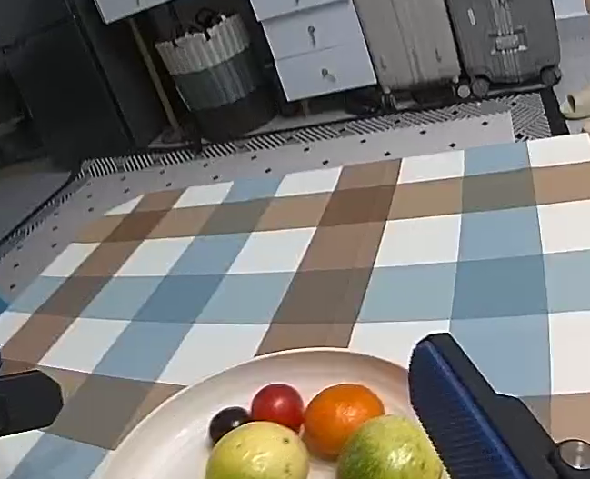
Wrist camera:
> How far away does the spot at pixel (121, 131) sit from the point where this was shot?
A: 244.8 centimetres
B: 403.6 centimetres
A: 244.8 centimetres
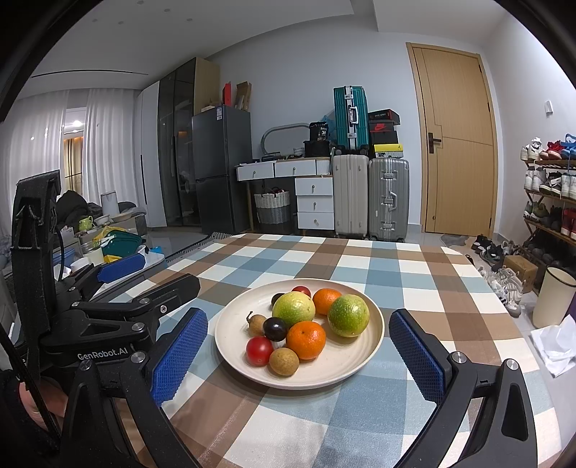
> How far away does the spot at pixel (368, 352) sit from the point where this was shot?
A: 10.6 centimetres
B: 20.9 centimetres
B: 20.9 centimetres
